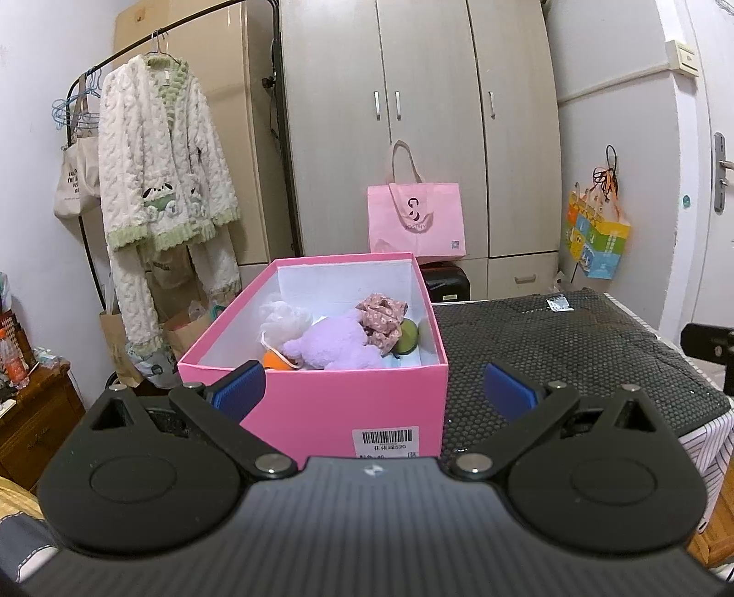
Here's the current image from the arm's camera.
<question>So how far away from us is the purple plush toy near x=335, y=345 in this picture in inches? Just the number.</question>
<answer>13.7</answer>
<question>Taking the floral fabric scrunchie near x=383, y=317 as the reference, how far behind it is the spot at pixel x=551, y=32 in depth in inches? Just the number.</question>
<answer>23.7</answer>
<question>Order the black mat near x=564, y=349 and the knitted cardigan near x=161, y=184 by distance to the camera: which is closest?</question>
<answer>black mat</answer>
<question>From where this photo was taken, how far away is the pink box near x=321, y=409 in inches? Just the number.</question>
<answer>8.9</answer>
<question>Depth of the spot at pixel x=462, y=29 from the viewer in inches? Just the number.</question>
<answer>38.1</answer>
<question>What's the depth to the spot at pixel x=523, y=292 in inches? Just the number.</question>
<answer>52.8</answer>
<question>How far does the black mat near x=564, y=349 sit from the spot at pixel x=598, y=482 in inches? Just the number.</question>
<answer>16.0</answer>
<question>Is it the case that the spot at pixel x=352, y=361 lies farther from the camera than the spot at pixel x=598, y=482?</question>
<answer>Yes</answer>
